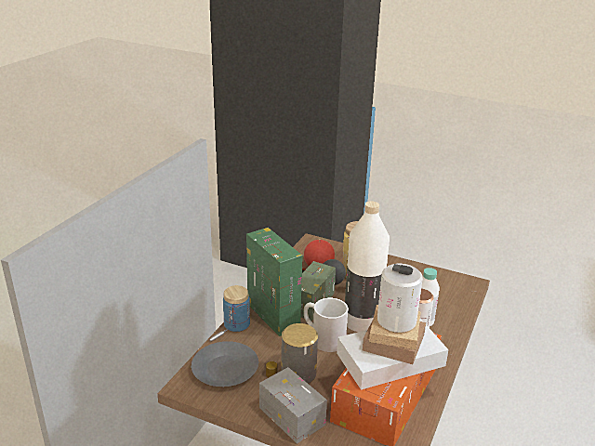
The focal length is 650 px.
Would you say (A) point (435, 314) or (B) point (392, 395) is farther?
(A) point (435, 314)

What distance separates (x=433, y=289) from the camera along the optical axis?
4.844 feet

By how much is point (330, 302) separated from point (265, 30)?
1.510 meters

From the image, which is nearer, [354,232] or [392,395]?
[392,395]

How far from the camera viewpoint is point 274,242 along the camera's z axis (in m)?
1.457

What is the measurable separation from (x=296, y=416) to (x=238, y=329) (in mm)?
346

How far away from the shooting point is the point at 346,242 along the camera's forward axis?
64.56 inches

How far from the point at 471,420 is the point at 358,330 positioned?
1120 mm

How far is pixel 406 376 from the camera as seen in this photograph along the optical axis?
1240 millimetres

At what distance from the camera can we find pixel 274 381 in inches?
49.61

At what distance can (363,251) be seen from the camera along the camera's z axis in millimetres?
1396

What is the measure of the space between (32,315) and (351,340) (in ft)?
2.280

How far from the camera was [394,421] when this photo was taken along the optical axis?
1.175 meters

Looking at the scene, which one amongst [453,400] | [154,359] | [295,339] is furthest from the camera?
[453,400]

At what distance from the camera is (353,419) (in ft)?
4.020

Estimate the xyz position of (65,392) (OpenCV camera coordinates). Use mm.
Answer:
(-557, 408, 1586)

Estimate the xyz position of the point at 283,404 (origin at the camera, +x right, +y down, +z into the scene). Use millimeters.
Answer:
(-26, 336, 1209)

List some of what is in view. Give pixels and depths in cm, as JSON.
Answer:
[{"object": "plate", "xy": [224, 363], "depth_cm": 139.5}, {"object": "can", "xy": [300, 350], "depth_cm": 129.6}, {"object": "jar", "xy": [236, 308], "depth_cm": 145.6}]
